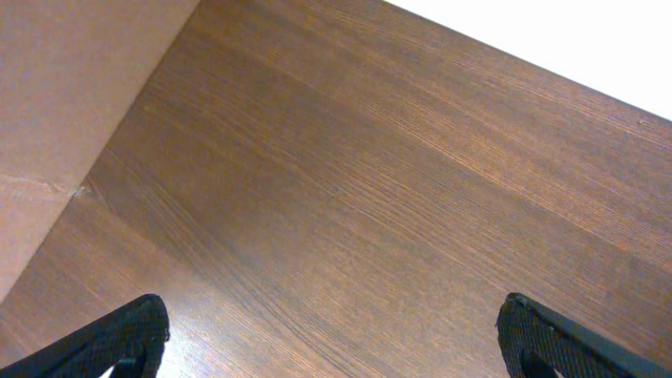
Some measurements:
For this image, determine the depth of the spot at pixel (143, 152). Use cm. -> Around 46.9 cm.
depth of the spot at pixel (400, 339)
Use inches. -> Around 14.6 in.
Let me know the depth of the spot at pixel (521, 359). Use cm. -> Around 8.5 cm.
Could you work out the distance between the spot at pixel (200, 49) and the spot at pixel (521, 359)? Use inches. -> Around 20.7 in.
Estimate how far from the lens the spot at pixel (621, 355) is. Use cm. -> Around 6.1 cm.
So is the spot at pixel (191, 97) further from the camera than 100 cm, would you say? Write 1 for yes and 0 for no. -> 0
